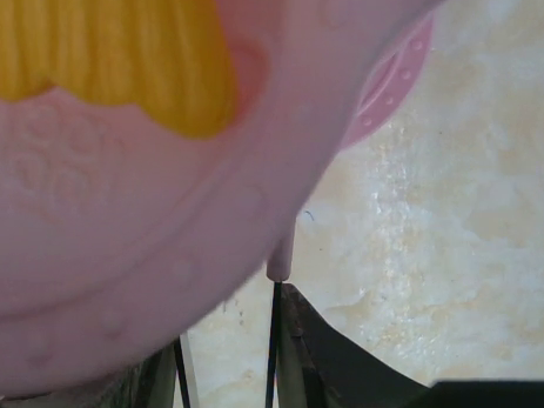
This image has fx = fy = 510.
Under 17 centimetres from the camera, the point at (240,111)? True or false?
True
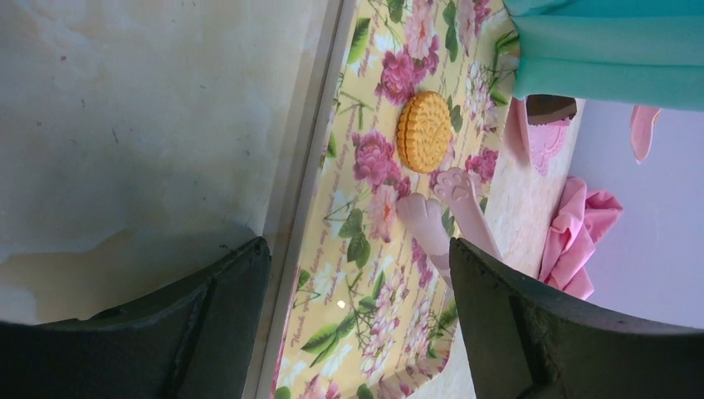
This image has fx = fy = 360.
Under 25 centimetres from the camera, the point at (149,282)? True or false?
True
